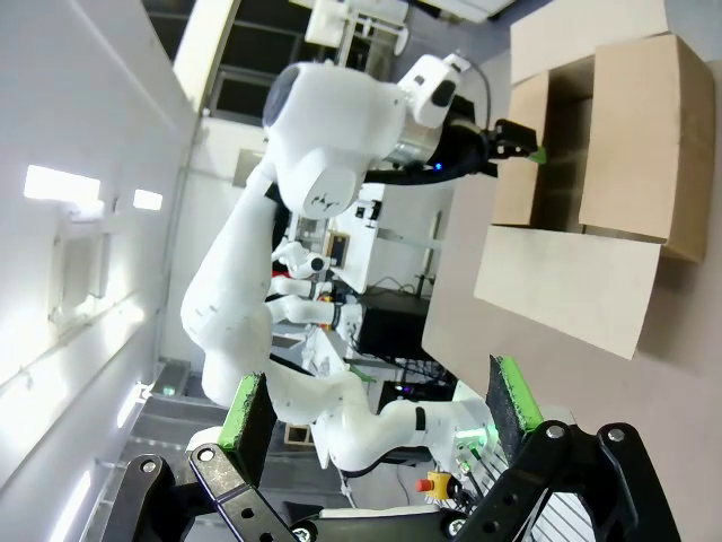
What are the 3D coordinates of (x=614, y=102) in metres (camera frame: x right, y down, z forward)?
(0.299, -0.210, 0.391)

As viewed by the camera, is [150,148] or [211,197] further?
[211,197]

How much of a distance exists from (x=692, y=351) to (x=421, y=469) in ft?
7.94

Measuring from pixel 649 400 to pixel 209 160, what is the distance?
5.89m

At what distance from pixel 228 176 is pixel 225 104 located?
108.6 centimetres

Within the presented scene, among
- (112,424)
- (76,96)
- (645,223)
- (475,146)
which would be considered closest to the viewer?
(645,223)

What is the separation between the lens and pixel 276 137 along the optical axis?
1.306 feet

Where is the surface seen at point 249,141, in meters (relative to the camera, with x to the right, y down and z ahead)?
(-1.592, -1.974, 5.533)

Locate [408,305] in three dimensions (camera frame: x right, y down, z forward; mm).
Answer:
(252, 135, 2172)

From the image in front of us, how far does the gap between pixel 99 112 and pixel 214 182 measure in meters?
3.25

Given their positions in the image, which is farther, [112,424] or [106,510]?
[112,424]

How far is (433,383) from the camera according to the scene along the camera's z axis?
2.22m

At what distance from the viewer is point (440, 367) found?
7.367ft

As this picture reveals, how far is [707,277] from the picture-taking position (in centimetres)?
35.7

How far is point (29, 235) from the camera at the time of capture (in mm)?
1694

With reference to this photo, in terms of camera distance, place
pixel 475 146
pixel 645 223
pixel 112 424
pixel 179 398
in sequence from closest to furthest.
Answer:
pixel 645 223 → pixel 475 146 → pixel 112 424 → pixel 179 398

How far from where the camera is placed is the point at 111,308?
317.3 centimetres

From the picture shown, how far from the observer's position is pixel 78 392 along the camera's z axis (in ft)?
8.18

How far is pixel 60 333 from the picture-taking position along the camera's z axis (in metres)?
2.19

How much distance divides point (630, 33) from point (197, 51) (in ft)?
19.76

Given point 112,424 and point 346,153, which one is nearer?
point 346,153

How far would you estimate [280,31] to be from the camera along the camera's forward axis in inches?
210.65

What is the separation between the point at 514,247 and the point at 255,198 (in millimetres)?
374
